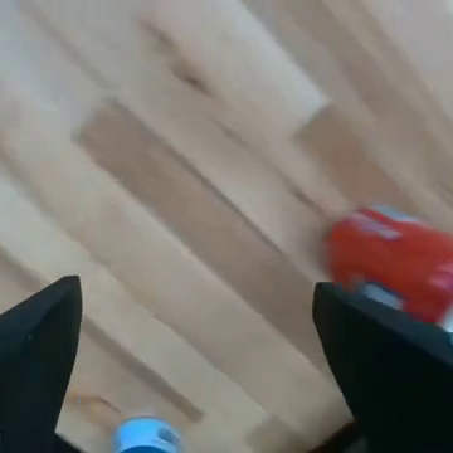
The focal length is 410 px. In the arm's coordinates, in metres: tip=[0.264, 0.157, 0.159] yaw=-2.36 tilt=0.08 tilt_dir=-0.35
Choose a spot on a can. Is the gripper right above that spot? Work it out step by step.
Can: at (145, 434)
Spot straight below the gripper: (192, 183)
Offset right in the picture ≈ -0.033 m
Offset up in the picture ≈ -0.188 m
Picture right, in the arm's axes = (cos(yaw), sin(yaw)) = (cos(-2.36), sin(-2.36)) = (-0.710, -0.704)
Picture up, in the arm's axes = (-sin(yaw), cos(yaw)) = (0.704, -0.710)
Move = offset right × picture right + offset up × picture up = -0.033 × (-0.710, -0.704) + (-0.188) × (0.704, -0.710) = (-0.109, 0.157) m
Goal = tip + move = (0.264, 0.157) + (-0.109, 0.157) = (0.155, 0.314) m
Distance to move = √((-0.109)² + 0.157²) = 0.191 m
Lined up (within 0.02 m)? 0.191 ≥ 0.02, so no
